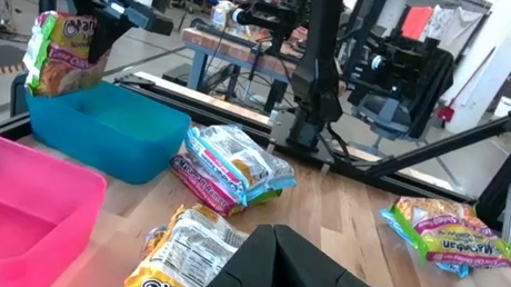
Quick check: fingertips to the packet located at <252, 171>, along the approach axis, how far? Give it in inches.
13 in
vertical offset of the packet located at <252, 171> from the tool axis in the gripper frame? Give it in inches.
3 in down
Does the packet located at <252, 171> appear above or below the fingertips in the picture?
above
